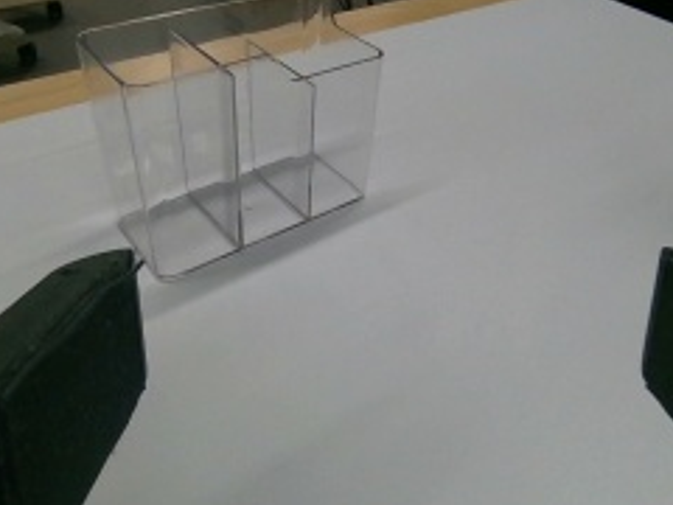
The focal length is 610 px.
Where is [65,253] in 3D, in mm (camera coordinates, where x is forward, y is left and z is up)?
(296, 133, -1)

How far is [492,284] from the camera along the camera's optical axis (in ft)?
0.979

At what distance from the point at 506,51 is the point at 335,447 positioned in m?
0.411

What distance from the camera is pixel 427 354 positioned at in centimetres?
26.2

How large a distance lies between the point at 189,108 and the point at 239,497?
0.480ft

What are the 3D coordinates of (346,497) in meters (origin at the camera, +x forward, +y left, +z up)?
(0.212, -0.003, -0.085)

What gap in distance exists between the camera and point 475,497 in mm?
215

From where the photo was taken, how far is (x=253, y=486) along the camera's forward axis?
0.697ft

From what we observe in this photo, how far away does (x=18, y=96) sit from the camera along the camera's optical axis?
0.444 metres

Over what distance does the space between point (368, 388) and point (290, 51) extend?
6.91 inches

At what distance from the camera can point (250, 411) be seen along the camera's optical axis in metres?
0.236

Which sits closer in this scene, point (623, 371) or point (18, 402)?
point (18, 402)

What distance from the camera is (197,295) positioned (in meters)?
0.280

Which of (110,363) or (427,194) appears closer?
(110,363)

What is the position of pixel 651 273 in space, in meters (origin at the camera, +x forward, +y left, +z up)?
(0.313, -0.162, -0.011)

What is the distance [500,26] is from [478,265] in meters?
0.349

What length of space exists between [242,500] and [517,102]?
13.85 inches

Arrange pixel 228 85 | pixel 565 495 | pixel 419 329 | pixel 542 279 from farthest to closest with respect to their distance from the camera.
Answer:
pixel 542 279 > pixel 419 329 > pixel 228 85 > pixel 565 495

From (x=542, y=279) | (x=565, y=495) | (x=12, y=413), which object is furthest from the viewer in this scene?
(x=542, y=279)

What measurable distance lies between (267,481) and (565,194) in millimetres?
246

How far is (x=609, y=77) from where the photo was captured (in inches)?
19.44

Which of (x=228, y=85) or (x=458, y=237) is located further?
(x=458, y=237)

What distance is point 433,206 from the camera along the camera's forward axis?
34.5 centimetres
